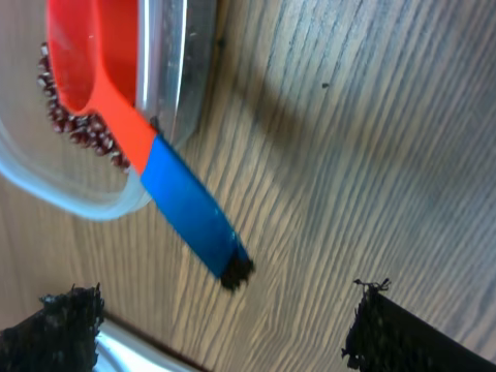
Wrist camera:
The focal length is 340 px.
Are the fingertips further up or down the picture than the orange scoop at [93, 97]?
down
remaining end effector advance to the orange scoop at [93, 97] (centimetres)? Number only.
6
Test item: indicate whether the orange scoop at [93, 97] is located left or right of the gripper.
left
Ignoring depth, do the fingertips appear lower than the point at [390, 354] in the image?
no
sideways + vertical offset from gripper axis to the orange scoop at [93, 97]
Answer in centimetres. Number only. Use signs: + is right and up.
-6, 5
